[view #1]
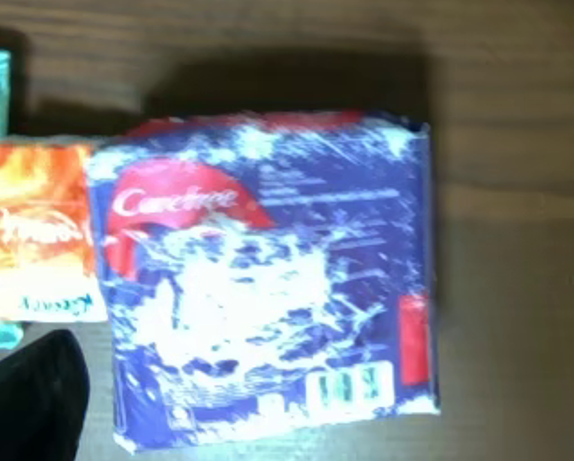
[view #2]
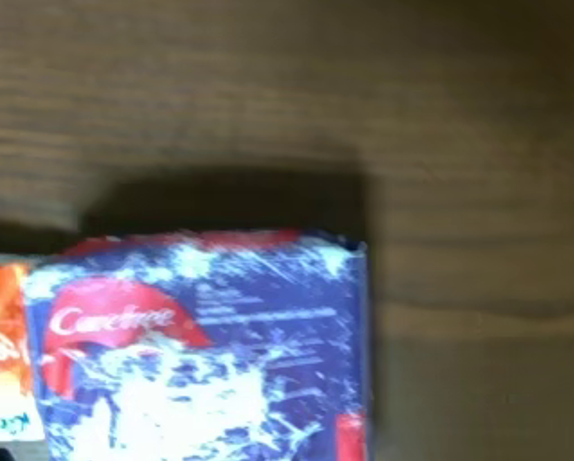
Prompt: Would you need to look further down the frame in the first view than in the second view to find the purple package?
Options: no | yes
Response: no

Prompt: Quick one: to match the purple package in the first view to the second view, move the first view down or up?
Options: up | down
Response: down

